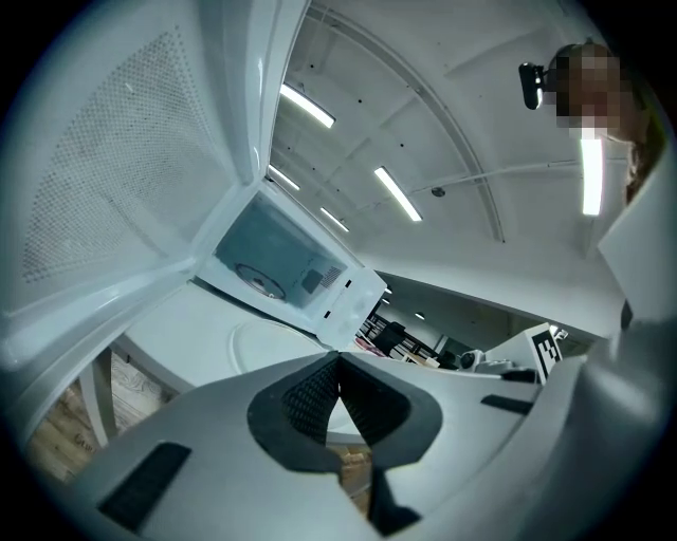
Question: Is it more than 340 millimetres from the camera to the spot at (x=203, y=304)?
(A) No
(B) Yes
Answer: A

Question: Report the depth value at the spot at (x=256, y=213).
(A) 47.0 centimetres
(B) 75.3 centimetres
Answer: A

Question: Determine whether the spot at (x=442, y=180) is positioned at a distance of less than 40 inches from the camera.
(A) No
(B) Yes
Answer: A

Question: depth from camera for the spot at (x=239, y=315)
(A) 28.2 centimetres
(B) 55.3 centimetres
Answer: A

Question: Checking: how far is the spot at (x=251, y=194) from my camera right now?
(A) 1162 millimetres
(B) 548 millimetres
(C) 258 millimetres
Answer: C

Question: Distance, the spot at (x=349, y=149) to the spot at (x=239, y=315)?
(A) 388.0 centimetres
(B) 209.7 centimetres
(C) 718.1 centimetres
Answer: A

